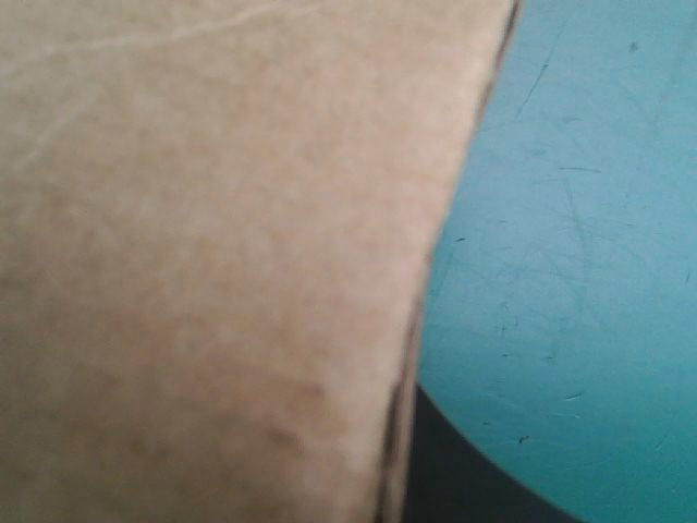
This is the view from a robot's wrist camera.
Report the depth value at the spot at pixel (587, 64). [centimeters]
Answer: 22.6 centimeters.
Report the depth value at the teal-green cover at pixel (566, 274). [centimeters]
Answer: 24.1 centimeters.
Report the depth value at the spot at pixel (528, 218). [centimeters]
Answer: 23.7 centimeters.
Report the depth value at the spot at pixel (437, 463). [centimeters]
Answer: 7.4 centimeters.
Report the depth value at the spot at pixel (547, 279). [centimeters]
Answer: 24.1 centimeters.
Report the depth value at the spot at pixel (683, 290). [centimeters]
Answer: 24.0 centimeters.
